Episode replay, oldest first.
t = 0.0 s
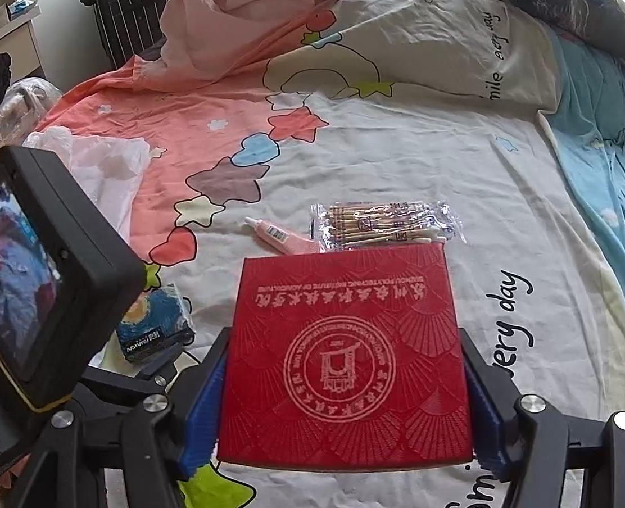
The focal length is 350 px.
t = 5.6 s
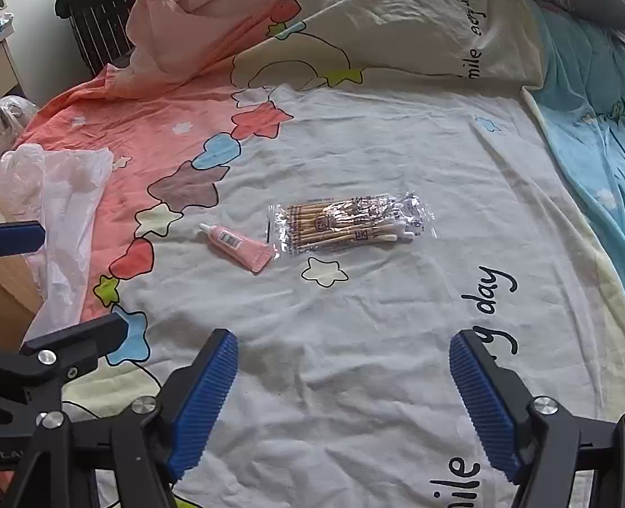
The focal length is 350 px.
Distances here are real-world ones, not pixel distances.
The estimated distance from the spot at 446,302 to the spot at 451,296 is 0.006 metres.
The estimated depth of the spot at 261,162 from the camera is 0.352 metres.
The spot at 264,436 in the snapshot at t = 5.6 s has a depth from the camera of 0.196 metres.
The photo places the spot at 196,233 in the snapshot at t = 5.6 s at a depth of 0.304 metres.
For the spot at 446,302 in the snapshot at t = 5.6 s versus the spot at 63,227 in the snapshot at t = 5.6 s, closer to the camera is the spot at 446,302 in the snapshot at t = 5.6 s.
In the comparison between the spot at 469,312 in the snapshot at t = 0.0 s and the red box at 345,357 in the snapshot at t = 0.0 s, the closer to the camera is the red box at 345,357 in the snapshot at t = 0.0 s.
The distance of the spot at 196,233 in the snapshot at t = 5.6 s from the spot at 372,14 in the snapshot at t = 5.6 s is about 0.368 metres.
